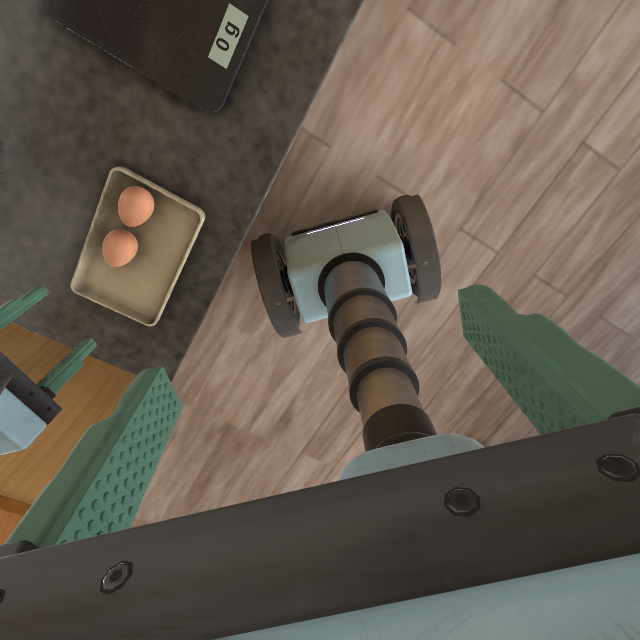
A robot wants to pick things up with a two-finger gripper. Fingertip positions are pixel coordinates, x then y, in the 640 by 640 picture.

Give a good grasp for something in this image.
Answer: [[107, 224], [139, 264]]

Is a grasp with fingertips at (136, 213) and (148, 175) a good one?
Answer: No

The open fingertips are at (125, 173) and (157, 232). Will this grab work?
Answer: Yes

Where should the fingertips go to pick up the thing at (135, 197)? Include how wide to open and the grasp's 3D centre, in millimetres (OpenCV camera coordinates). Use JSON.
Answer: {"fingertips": [[117, 199], [163, 210]], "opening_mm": 62, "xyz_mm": [-244, -156, 552]}

